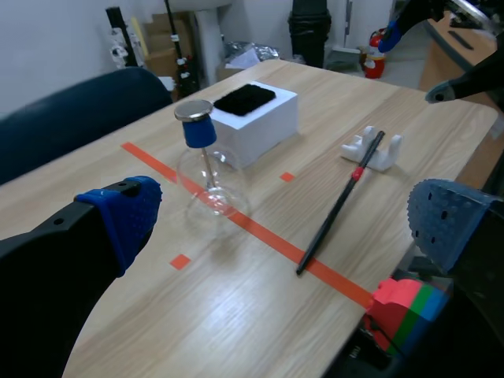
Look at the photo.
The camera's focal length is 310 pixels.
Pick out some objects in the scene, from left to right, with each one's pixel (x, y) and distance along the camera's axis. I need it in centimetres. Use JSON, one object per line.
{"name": "dark blue chair", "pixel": [44, 131], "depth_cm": 61.8}
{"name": "cardboard box", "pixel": [159, 31], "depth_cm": 241.9}
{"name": "cardboard box", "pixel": [163, 63], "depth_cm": 225.8}
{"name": "clear glass bottle", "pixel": [213, 176], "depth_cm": 41.1}
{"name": "black sponge", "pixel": [242, 101], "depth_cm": 53.4}
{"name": "white box", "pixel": [250, 136], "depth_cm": 50.7}
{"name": "black trash bin", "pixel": [309, 31], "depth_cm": 227.5}
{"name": "red fire extinguisher", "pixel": [374, 64], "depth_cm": 255.6}

